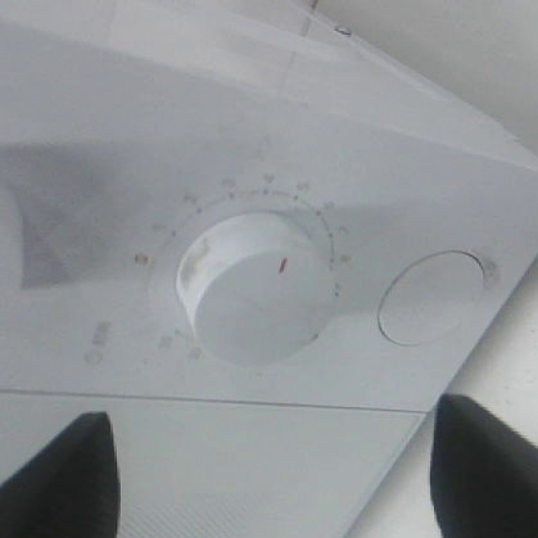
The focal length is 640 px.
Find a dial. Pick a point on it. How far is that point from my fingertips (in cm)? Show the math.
Where the fingertips would meet: at (284, 500), depth ≈ 11.6 cm
Dial: at (254, 281), depth ≈ 14.8 cm
Ahead = object depth - fingertip depth = 14.8 - 11.6 = 3.2 cm
Right of the fingertips ≈ -0.6 cm
Down from the fingertips ≈ -4.0 cm
Total distance = √(ahead² + right² + down²) = √(3.2² + (-0.6)² + (-4.0)²) = 5.2 cm
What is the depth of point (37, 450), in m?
0.180
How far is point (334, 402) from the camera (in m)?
0.208
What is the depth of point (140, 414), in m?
0.184
